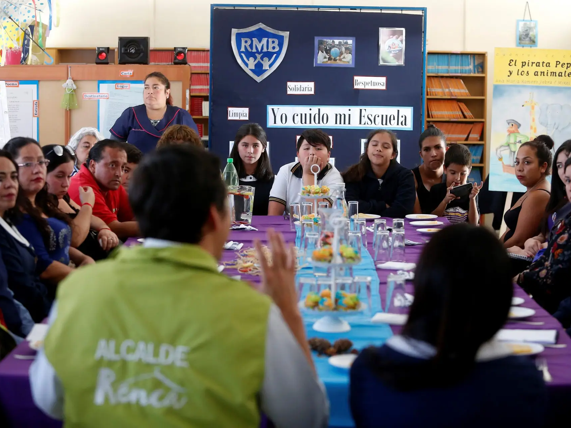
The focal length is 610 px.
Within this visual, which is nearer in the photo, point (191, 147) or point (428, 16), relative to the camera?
point (191, 147)

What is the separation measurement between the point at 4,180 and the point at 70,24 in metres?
6.63

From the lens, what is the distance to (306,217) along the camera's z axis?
3.11 metres

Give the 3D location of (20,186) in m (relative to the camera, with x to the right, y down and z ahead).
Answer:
(-1.05, -0.11, 2.42)

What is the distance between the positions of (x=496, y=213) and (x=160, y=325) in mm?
3869

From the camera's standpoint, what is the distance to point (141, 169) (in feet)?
3.66

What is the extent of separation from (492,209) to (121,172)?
2.72 metres

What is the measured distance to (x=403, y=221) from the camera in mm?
2614

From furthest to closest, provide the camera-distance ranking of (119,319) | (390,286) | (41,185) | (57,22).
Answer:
(57,22)
(41,185)
(390,286)
(119,319)

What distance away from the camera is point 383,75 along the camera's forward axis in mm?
5935

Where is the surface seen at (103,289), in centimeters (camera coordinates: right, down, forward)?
(-31, 13, 105)

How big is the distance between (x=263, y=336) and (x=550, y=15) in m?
8.31

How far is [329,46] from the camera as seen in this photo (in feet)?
19.6

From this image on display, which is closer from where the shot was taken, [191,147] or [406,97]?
[191,147]

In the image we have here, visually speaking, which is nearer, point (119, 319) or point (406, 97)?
point (119, 319)

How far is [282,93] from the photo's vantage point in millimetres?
5949

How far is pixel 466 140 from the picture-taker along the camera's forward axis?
25.8ft

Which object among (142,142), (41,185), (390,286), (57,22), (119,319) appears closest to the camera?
(119,319)

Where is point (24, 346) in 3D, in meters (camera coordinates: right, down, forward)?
(-0.65, 0.33, 1.52)

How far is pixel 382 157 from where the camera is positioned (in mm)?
4211

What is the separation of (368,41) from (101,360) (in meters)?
5.40

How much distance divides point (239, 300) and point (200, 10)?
25.0ft

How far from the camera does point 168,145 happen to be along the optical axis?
3.92ft
